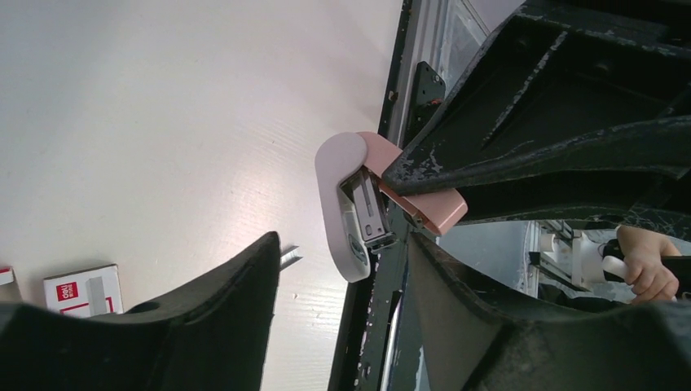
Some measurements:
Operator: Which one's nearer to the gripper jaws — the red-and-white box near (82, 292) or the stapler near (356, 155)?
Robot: Should be the stapler.
